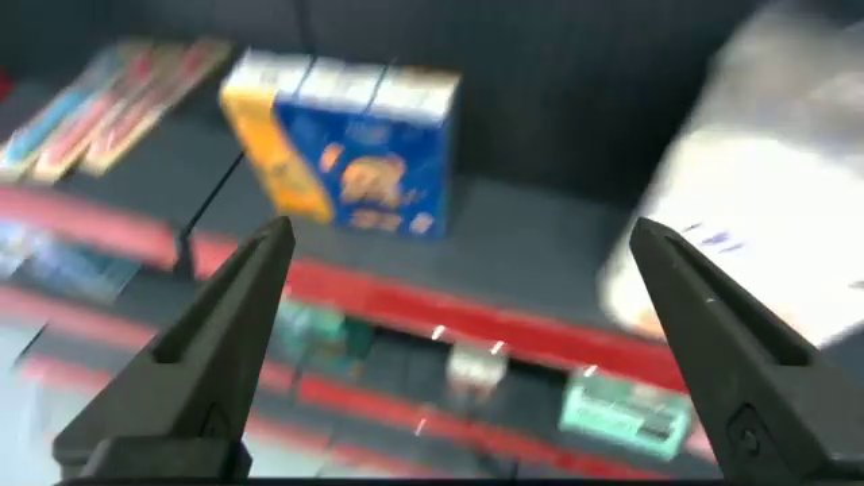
<question>What's the blue-and-yellow tissue pack at column 344, row 142's width in inches? Roughly is fine. Format: JSON</question>
<answer>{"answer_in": 7}</answer>
<question>Which is at a greater distance from the camera, the white roll pack at column 770, row 203 or the blue-and-yellow tissue pack at column 344, row 142? Format: JSON</question>
<answer>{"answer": "blue-and-yellow tissue pack"}</answer>
<question>Measure the blue-and-yellow tissue pack at column 344, row 142 to the white roll pack at column 770, row 203, straight line. Give it in inches. Roughly is fine. Format: JSON</question>
<answer>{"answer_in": 10}</answer>
